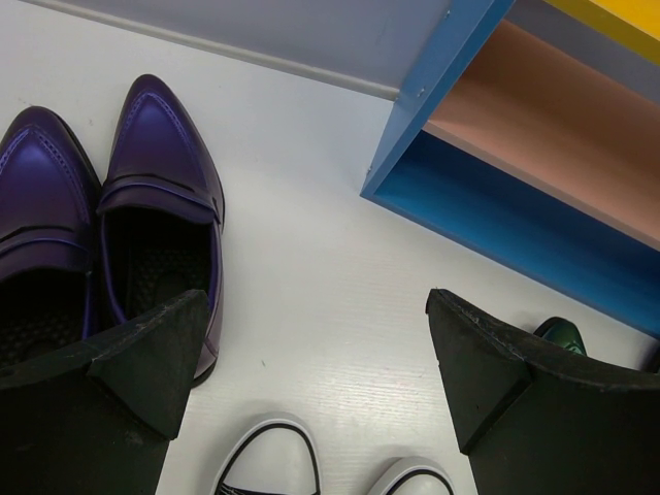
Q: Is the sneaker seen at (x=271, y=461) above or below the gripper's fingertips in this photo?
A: below
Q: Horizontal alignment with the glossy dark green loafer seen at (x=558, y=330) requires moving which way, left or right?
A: right
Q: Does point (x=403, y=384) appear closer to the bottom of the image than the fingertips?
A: yes
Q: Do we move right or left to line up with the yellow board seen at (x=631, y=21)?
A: right
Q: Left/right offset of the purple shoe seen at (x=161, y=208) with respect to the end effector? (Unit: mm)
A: left by 122 mm
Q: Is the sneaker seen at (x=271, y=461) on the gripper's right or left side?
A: left
